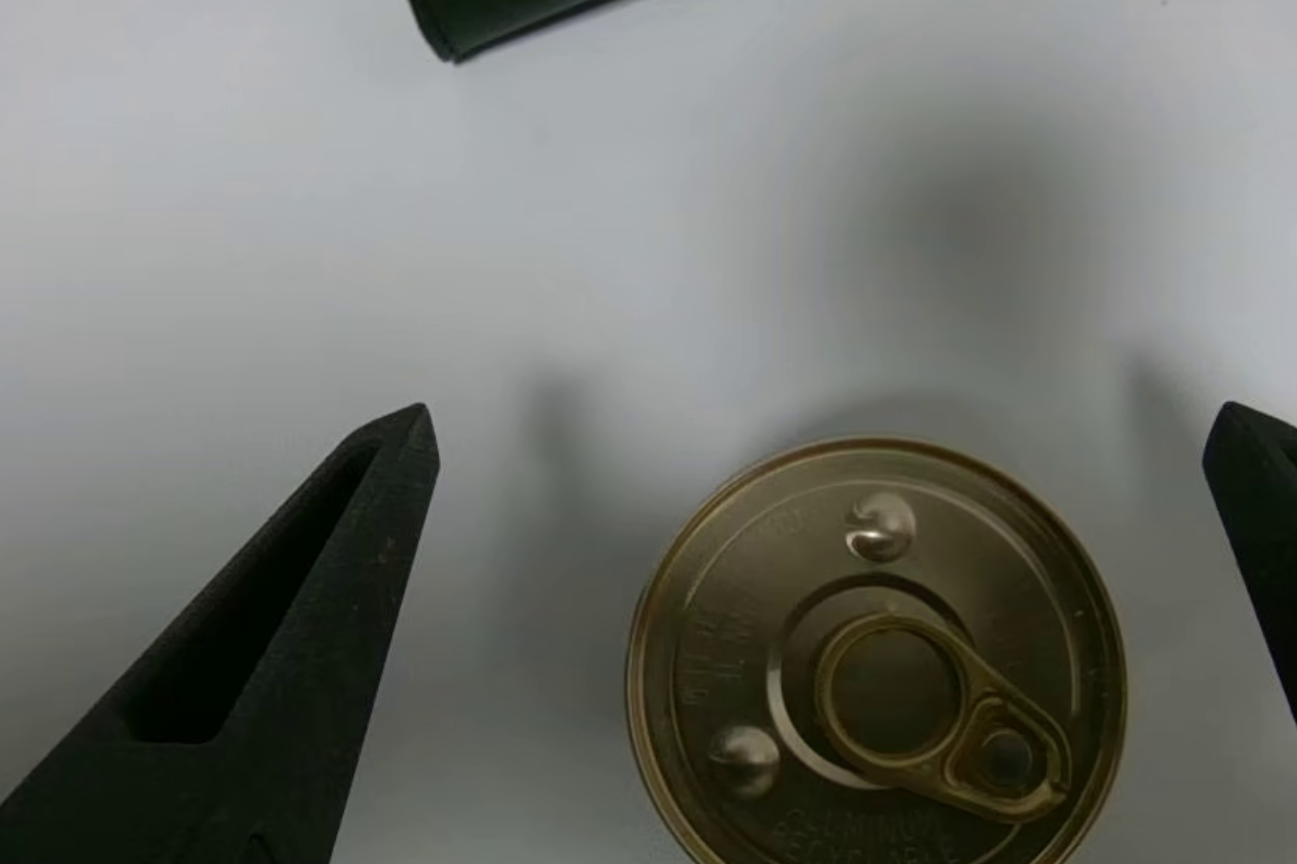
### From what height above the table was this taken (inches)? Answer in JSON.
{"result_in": 6.9}

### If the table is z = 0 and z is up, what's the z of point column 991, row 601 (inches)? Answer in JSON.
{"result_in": 1.4}

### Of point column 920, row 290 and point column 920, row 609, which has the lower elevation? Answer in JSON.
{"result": "point column 920, row 290"}

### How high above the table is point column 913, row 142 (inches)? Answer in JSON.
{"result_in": 0.0}

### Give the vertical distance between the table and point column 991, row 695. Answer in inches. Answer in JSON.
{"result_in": 1.4}

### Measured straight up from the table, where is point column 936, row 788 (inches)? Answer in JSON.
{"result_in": 1.4}

